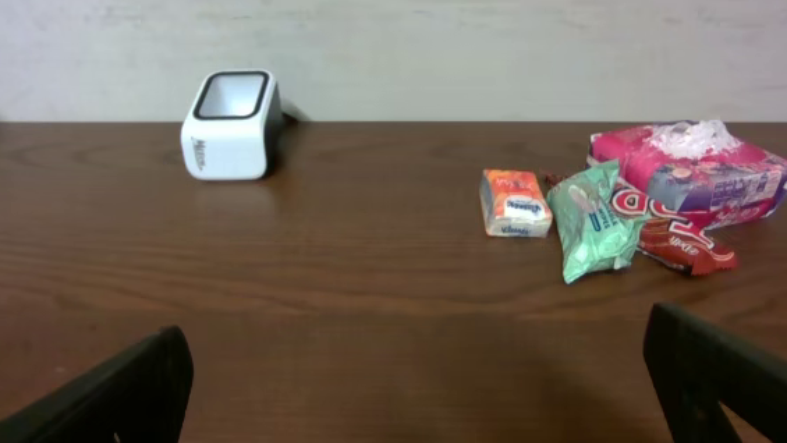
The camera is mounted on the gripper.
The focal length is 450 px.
closer to the fingers: the green packet at (x=598, y=234) or the red wrapper at (x=676, y=241) The green packet
